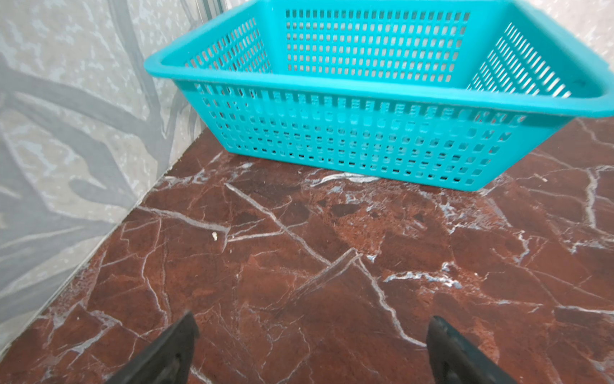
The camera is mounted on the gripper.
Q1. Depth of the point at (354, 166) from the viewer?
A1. 24.3 cm

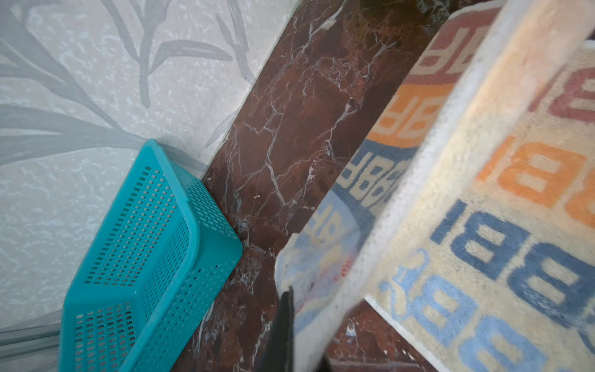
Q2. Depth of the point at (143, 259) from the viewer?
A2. 43.3 cm

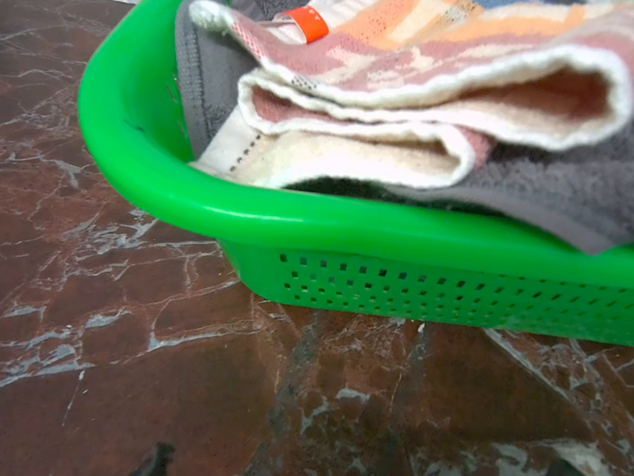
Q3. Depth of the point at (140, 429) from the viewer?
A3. 15.4 cm

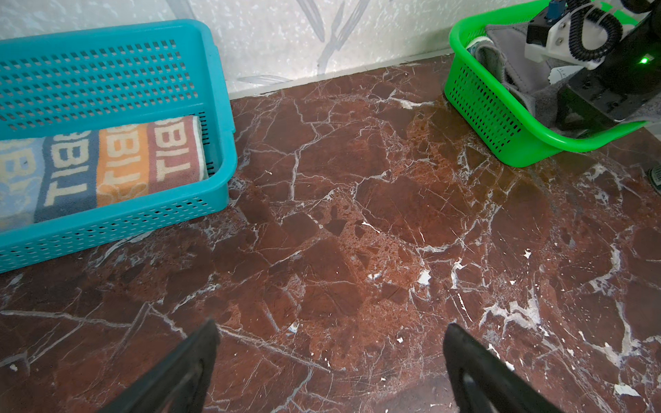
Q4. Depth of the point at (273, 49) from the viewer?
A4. 40.5 cm

